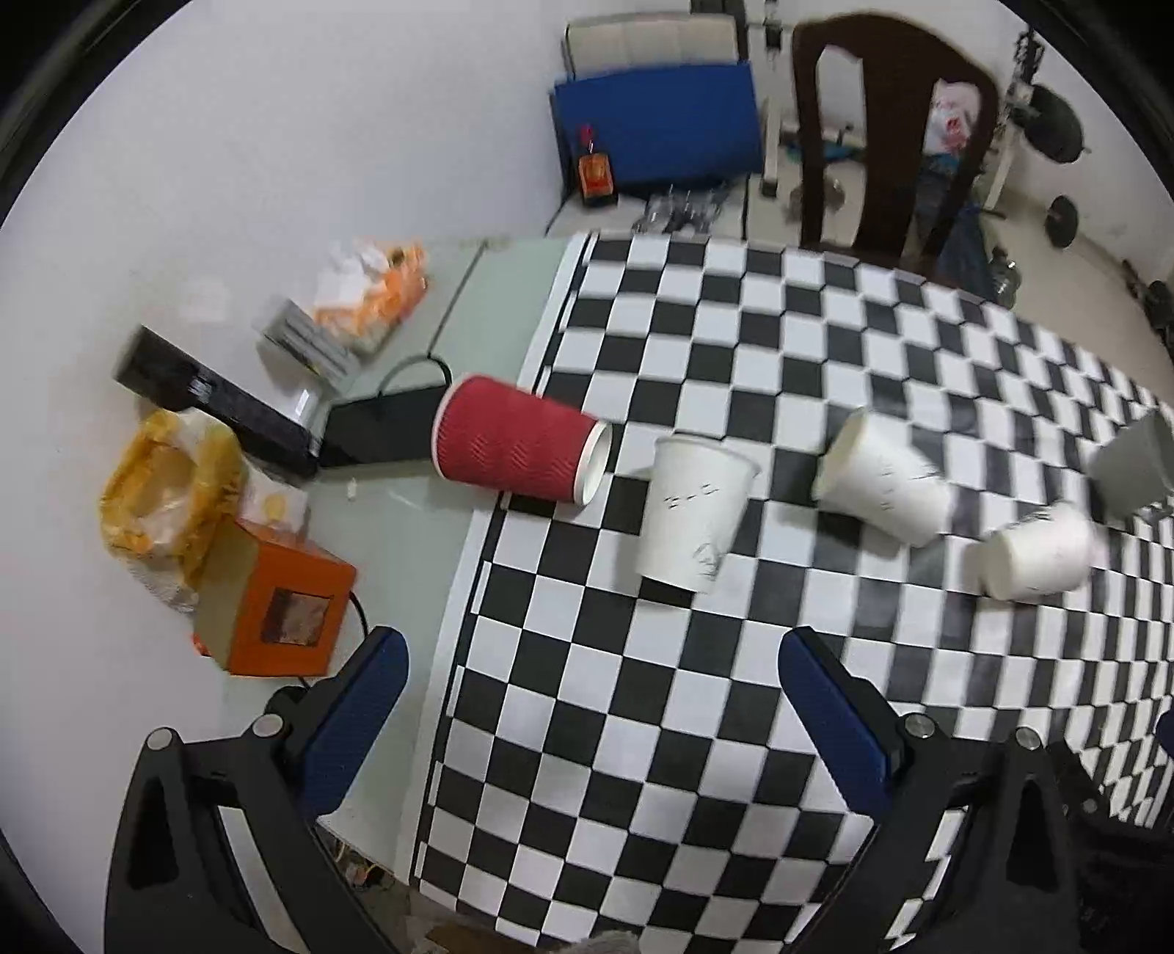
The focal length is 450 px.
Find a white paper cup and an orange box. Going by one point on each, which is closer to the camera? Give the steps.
White paper cup: at (690, 514), depth ≈ 26.7 cm
Orange box: at (276, 610), depth ≈ 29.5 cm
Comparison: 26.7 < 29.5
Answer: white paper cup
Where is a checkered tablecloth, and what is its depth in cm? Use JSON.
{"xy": [734, 734], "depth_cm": 27.4}
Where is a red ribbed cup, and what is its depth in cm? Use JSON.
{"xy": [518, 439], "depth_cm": 29.9}
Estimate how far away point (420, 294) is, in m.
0.470
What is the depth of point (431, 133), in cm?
47.6
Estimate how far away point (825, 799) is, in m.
0.240
